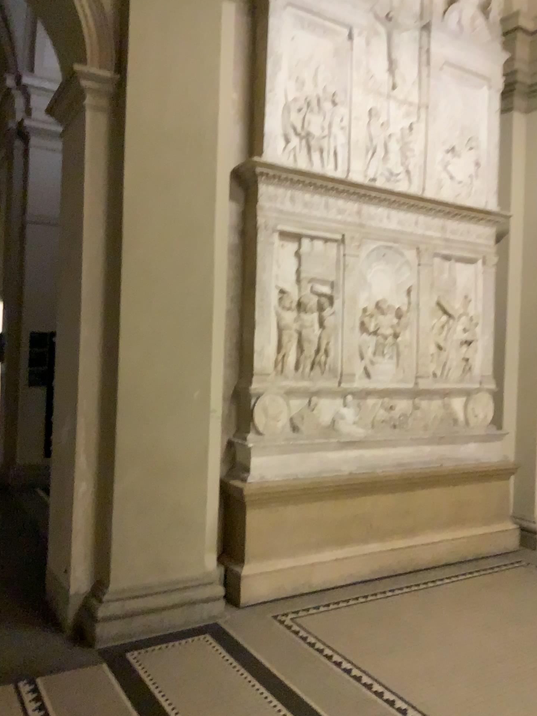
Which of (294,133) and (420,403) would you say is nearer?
(294,133)

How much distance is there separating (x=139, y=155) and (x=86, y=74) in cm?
59

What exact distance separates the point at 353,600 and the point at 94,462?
1.92m

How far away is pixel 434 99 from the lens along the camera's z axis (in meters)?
4.97

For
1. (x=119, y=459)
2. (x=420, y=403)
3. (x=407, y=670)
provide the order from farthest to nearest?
1. (x=420, y=403)
2. (x=119, y=459)
3. (x=407, y=670)

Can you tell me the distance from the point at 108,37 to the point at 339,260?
2110 millimetres

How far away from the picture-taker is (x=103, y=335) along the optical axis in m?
3.52

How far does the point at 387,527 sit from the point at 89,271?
2841 mm

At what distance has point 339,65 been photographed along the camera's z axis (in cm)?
447

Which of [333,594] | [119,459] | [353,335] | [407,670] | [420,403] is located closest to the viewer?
[407,670]

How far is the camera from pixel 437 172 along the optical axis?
497 centimetres

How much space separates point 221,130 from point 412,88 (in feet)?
6.15

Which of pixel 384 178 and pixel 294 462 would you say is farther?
pixel 384 178

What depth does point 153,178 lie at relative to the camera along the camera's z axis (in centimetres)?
348

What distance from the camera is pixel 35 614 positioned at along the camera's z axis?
365cm

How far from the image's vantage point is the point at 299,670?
306 centimetres

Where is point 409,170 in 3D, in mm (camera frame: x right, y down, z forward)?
(1130, -1505, 4795)

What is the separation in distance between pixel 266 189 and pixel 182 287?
3.34ft

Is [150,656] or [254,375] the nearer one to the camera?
[150,656]

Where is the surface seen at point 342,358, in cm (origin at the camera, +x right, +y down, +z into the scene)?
(55, 0, 451)

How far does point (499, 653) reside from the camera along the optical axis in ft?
10.9

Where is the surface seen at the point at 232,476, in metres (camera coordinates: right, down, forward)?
(-0.24, 0.80, 4.05)

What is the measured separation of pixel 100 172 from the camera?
3.52 metres
